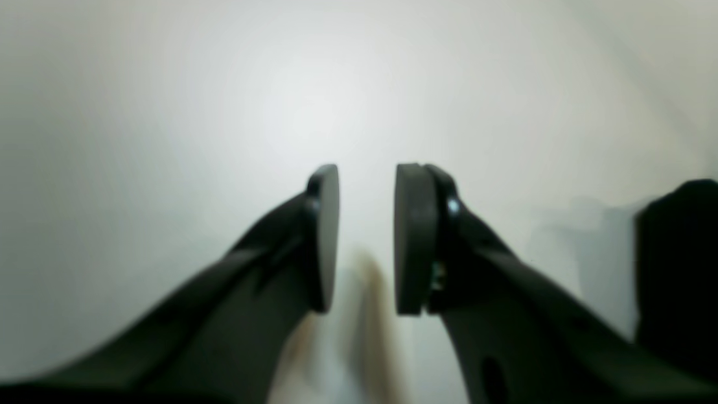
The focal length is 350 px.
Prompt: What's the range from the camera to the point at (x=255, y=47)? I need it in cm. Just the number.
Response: 18.1

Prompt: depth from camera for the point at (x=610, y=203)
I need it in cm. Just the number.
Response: 19.0

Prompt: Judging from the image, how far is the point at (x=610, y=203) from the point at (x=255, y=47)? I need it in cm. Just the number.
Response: 20.8

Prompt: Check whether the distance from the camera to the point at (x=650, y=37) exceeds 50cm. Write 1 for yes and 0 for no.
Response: 0

